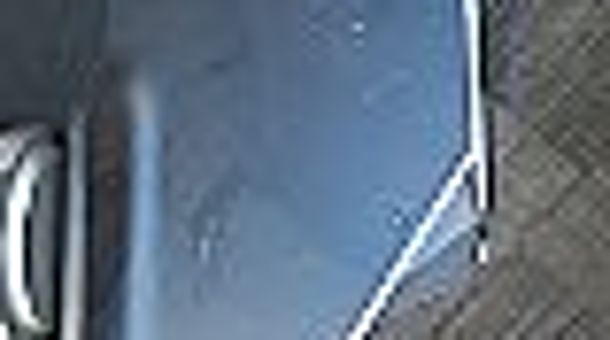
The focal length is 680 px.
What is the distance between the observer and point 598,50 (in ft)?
2.251

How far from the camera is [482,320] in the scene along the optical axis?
0.694 m

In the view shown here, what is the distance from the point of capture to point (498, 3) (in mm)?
689

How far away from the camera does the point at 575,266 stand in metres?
0.689

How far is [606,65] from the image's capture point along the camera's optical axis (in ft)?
2.251

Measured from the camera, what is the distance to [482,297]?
69.4 cm

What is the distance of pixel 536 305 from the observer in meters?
0.691

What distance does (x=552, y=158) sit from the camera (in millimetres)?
689

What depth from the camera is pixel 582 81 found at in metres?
0.687

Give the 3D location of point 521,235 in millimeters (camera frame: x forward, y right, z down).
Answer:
(691, 201, 61)

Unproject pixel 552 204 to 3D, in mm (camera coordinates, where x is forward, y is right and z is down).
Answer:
(690, 229, 31)

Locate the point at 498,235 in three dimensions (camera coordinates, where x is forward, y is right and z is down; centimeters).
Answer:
(69.0, 18.0, 6.1)
